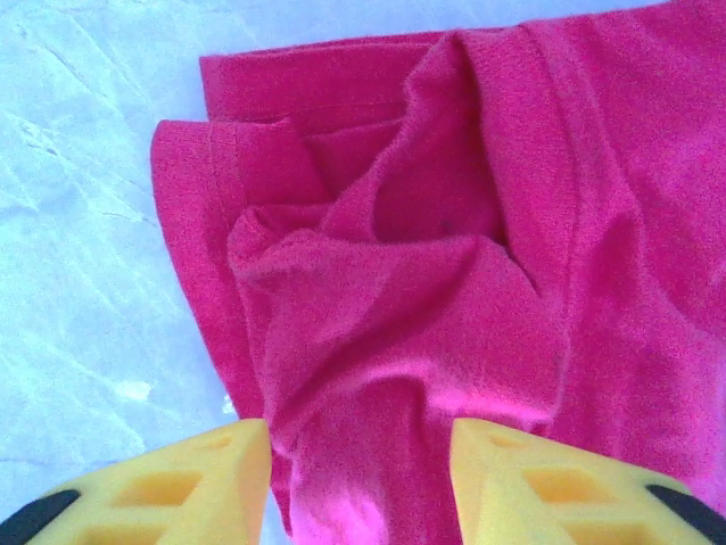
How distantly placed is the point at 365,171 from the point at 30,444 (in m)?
0.145

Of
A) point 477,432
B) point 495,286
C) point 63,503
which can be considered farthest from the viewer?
point 495,286

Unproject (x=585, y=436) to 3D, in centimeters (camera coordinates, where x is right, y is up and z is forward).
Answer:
(6.9, -5.1, 13.8)

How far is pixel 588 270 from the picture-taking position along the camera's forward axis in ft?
0.415

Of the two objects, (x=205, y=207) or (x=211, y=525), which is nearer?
(x=211, y=525)

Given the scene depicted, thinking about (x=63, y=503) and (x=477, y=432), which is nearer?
(x=63, y=503)

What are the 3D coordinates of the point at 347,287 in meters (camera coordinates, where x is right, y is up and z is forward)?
(-0.004, -0.004, 0.109)

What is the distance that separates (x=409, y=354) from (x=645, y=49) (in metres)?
0.110

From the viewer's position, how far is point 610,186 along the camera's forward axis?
12.1 centimetres

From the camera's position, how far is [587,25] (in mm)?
124

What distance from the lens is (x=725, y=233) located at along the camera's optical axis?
133 millimetres

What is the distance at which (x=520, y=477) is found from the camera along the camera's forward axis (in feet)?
0.219

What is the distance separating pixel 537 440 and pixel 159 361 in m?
0.121

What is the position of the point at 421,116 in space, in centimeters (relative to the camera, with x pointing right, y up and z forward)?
(1.5, 4.0, 11.6)

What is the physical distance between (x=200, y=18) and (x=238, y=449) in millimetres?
115

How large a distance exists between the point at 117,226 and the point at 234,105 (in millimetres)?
52

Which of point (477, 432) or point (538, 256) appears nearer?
point (477, 432)

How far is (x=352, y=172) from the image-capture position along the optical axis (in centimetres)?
12.7

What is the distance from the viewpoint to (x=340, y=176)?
12.8 cm

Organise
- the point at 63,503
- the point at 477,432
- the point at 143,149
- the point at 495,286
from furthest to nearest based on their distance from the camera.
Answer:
the point at 143,149
the point at 495,286
the point at 477,432
the point at 63,503

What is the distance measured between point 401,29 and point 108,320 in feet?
0.423

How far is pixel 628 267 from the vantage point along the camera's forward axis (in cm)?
13.0

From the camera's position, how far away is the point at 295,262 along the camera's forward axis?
0.111 meters
